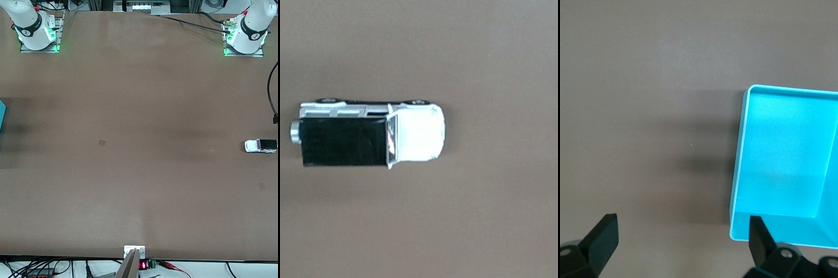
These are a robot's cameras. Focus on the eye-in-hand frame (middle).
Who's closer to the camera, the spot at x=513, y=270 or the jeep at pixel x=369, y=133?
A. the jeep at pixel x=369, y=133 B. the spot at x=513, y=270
A.
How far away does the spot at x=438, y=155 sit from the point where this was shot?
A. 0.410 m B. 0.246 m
A.
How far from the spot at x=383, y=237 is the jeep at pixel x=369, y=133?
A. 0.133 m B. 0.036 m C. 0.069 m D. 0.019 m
A.
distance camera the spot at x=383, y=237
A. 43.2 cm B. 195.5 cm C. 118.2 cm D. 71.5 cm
A.
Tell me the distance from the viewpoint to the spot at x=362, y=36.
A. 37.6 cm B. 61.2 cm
A.
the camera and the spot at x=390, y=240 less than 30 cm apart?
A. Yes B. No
B.
